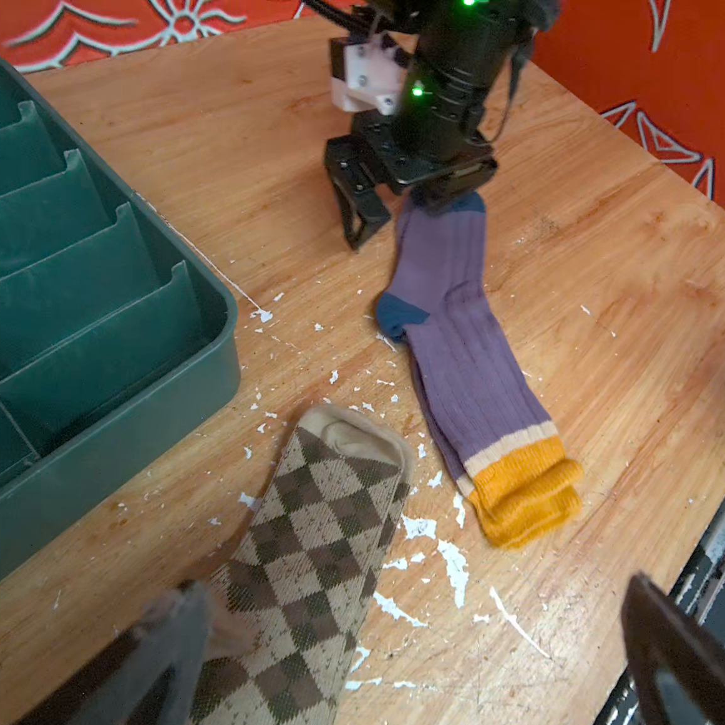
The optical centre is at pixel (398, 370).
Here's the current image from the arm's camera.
Using camera axes x right, y down, z forward, what displacement in mm would take the gripper's fingertips to the cuff?

[85, 36, 205]

